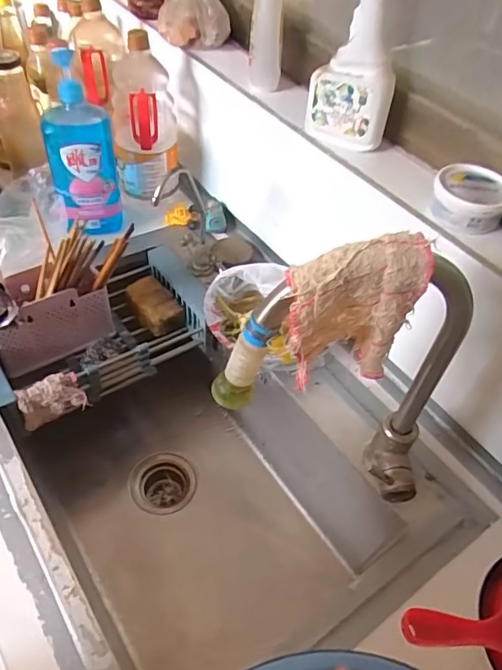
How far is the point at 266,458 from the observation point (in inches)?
35.28

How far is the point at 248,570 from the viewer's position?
778 mm

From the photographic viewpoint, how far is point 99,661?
0.496 m

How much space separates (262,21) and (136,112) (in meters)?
0.271

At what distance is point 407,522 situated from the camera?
2.042 ft

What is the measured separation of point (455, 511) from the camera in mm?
639

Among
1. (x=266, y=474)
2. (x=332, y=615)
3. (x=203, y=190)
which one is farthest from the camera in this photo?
(x=203, y=190)

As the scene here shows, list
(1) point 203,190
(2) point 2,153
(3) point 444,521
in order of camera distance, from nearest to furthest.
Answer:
(3) point 444,521 < (1) point 203,190 < (2) point 2,153

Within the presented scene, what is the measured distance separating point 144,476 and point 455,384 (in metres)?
0.535

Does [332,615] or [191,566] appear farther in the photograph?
[191,566]

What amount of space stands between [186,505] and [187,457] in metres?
0.107

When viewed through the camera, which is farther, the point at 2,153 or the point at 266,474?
the point at 2,153

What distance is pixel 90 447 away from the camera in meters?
0.957

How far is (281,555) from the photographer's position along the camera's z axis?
79.1 cm

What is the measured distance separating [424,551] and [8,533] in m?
0.489

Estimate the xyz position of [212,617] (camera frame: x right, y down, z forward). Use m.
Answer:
(-0.057, 0.417, 0.737)

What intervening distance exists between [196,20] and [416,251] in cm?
68.8

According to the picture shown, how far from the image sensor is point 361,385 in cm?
76.7

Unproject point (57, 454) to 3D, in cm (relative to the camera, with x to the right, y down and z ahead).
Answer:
(-36.4, 22.6, 95.0)

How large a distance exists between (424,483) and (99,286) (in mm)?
555

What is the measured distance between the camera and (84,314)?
819mm

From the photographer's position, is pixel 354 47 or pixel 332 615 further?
pixel 354 47

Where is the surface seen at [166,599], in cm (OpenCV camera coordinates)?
(-12.7, 39.8, 75.1)
